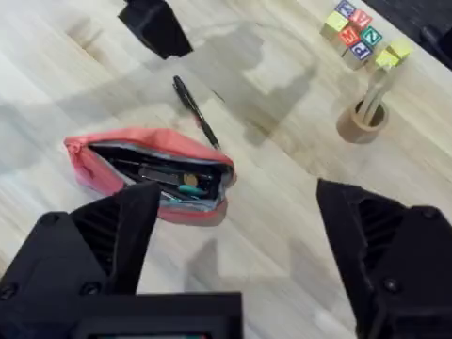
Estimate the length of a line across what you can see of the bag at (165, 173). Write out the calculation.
True size ≈ 20.3 cm
Endpoints: (79, 136), (225, 199)
Size in pixels = √((225 - 79)² + (199 - 136)²) = 159 px
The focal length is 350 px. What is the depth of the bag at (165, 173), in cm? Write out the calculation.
Distance = focal length · true size / size in pixels = 350 · 20.3 / 159 = 44.7 cm
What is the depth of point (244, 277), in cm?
48.7
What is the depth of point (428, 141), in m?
0.56
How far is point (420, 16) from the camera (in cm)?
165.2
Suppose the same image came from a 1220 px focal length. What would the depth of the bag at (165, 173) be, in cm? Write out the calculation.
Distance = focal length · true size / size in pixels = 1220 · 20.3 / 159 = 155.8 cm
